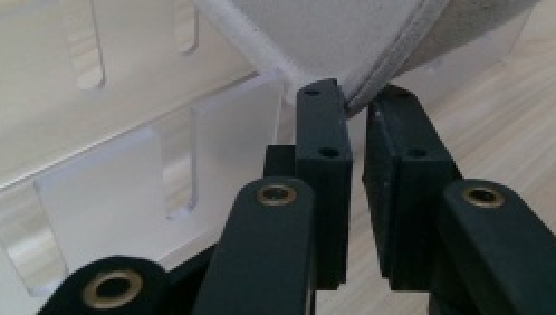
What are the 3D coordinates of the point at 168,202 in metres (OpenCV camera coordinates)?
(-0.032, 0.013, 0.150)

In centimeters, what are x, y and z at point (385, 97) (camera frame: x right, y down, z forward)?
(2.5, -1.4, 11.2)

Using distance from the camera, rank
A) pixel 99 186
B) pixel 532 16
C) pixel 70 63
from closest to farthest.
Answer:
pixel 99 186
pixel 70 63
pixel 532 16

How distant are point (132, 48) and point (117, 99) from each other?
0.023 metres

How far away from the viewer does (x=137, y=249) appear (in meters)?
0.152

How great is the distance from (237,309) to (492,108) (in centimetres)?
20.6

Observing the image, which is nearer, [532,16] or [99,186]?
[99,186]

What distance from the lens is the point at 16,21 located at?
16.9cm

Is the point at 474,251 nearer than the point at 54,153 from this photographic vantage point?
Yes

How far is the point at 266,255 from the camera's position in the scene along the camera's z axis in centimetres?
6.5

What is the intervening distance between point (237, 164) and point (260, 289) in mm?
95

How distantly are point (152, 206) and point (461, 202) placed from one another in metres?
0.096

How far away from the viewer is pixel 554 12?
0.280 meters

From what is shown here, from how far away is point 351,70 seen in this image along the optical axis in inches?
4.98

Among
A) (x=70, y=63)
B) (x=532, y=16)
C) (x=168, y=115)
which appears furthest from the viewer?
(x=532, y=16)

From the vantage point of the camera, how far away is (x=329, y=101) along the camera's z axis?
109mm

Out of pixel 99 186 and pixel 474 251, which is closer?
pixel 474 251

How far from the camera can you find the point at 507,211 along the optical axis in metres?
0.071

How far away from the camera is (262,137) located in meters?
0.151

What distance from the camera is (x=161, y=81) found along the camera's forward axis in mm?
212

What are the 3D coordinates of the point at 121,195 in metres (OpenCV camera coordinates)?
(-0.041, 0.010, 0.134)

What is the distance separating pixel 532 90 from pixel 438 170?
0.189 metres

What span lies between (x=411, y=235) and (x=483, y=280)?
2.4 centimetres
